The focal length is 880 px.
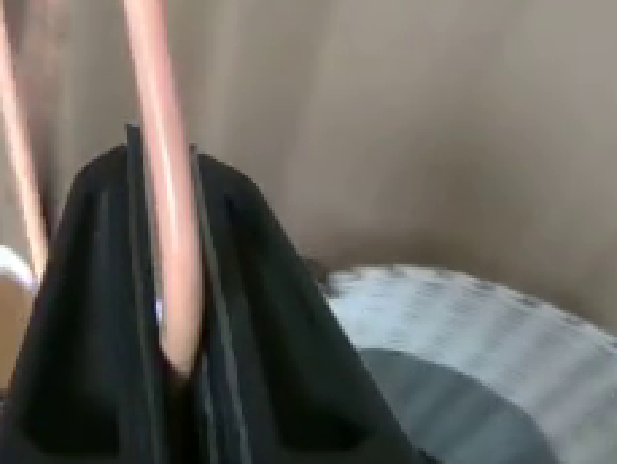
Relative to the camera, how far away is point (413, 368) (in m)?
1.016

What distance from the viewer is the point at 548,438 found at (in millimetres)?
943

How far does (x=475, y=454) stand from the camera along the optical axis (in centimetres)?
102.7

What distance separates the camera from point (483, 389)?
0.989m

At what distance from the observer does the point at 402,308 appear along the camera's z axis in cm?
94.1
